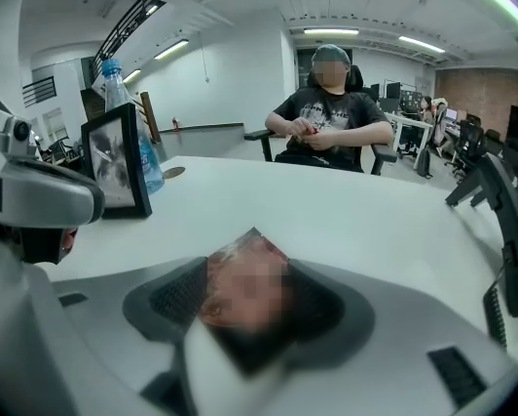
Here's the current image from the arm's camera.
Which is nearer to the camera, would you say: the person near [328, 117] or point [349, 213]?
Point [349, 213].
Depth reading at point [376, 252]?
About 12.0cm.
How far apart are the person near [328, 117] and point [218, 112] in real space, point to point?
About 357.2cm.
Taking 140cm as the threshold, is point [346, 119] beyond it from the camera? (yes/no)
No.
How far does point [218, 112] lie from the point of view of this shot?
About 320.6cm.
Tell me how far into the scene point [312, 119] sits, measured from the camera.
About 63.3cm.
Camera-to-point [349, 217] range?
About 15.7cm.
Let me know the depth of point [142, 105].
About 233.6cm.
